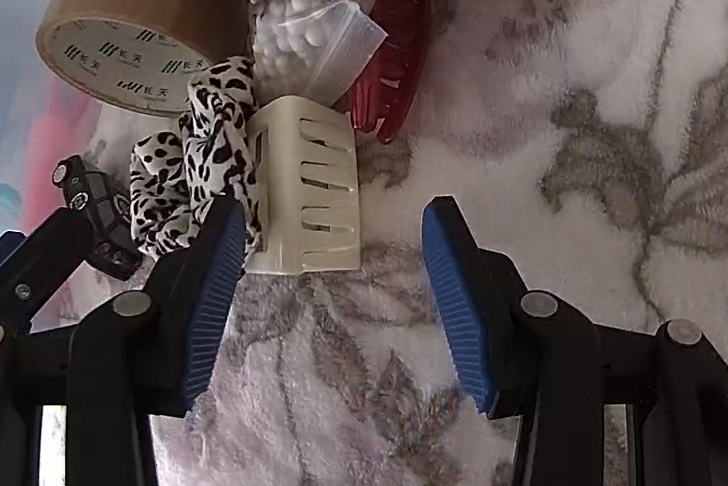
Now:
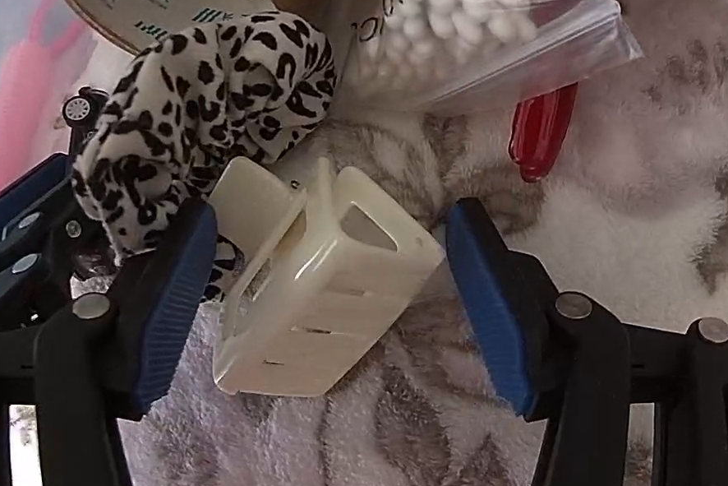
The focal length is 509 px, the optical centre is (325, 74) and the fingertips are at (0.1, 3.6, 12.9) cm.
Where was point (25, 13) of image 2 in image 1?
[43, 93]
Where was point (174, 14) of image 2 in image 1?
[146, 70]
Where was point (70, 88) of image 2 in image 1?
[75, 151]
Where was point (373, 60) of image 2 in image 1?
[261, 78]
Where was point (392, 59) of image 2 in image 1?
[271, 74]
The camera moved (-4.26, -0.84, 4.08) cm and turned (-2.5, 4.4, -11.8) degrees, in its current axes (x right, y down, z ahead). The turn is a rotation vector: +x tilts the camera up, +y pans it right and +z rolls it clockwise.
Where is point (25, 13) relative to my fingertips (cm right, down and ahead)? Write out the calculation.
Same point in image 1: (43, 93)
Lens distortion: too large to triangulate
Depth by eye: about 20.8 cm
Right of the camera: about -14.1 cm
Down from the camera: about -2.9 cm
Offset = (right, down, depth) - fingertips = (-14.1, -2.9, 20.8) - (0.1, 3.6, 12.9) = (-14.2, -6.5, 7.9) cm
Between the fingers? no
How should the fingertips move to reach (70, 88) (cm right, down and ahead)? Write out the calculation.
Same point in image 1: (75, 151)
Lens distortion: too large to triangulate
Depth by eye: about 22.8 cm
Right of the camera: about -12.6 cm
Down from the camera: about 0.7 cm
Offset = (right, down, depth) - fingertips = (-12.6, 0.7, 22.8) - (0.1, 3.6, 12.9) = (-12.7, -2.9, 9.9) cm
Between the fingers? no
